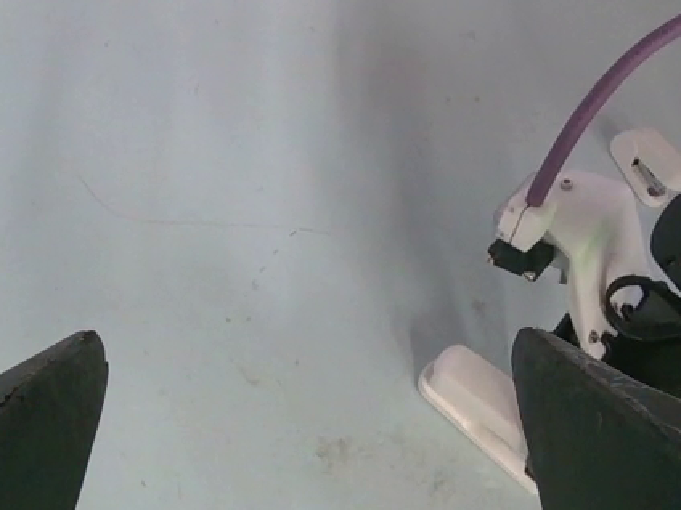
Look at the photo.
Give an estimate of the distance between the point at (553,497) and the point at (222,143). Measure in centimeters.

Approx. 38.2 centimeters

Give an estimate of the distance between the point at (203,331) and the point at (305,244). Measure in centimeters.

Approx. 9.2 centimeters

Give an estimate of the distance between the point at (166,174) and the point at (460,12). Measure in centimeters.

Approx. 31.6 centimeters

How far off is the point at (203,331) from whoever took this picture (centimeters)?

Approx. 40.4 centimeters

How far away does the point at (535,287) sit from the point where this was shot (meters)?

Approx. 0.499 meters

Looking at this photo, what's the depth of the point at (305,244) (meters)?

Approx. 0.453 meters

